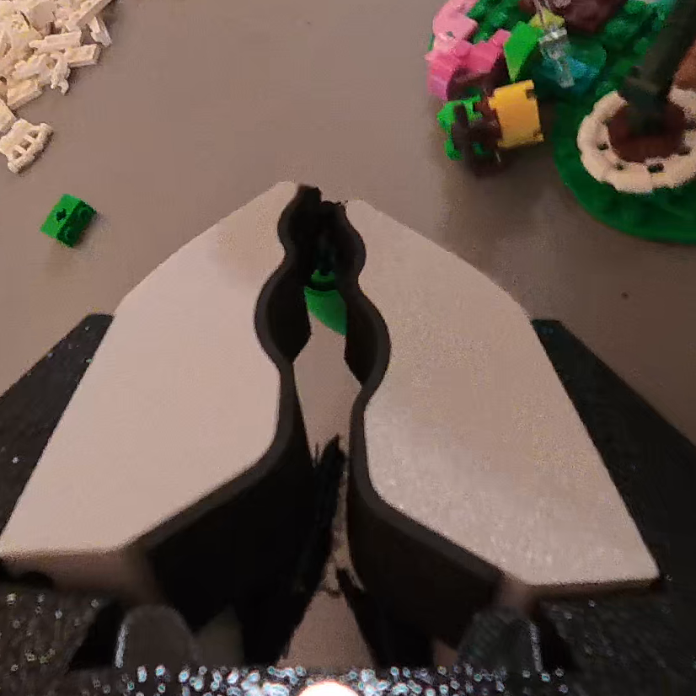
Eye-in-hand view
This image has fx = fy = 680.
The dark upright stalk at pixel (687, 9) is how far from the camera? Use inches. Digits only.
5
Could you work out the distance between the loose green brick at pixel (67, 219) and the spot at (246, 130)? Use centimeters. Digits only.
7
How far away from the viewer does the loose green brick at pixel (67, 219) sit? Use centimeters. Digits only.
23
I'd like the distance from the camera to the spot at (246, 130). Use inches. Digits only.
9
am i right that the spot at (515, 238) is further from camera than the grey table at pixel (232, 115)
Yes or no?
no
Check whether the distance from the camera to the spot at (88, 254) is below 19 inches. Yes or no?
yes
